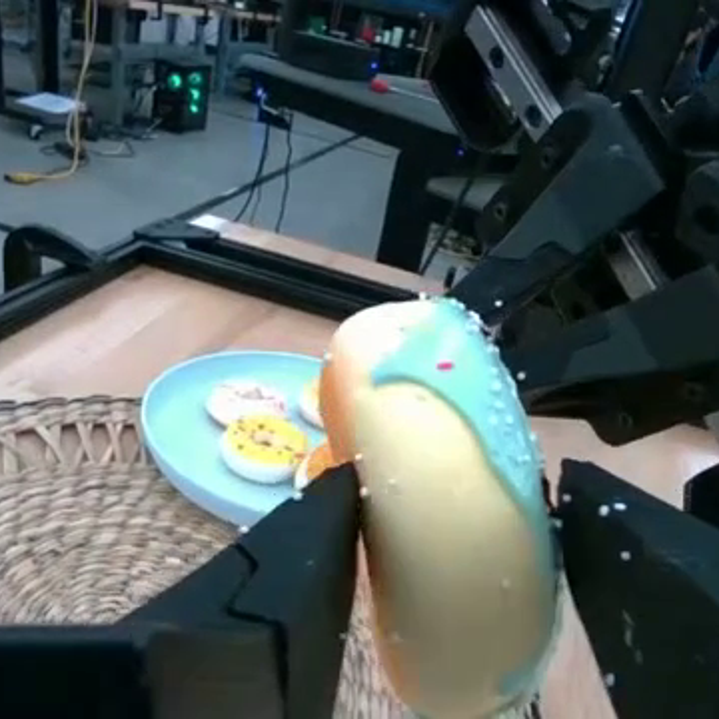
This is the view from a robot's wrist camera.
**Question:** If the white-frosted donut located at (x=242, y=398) switched sides relative to the gripper, would it end up on the camera's right?
[1] yes
[2] no
**Answer:** 1

**Question:** If someone crossed the white-frosted donut over to the gripper's opposite side, would it move right or left as seen by the camera?
[1] left
[2] right
**Answer:** 2

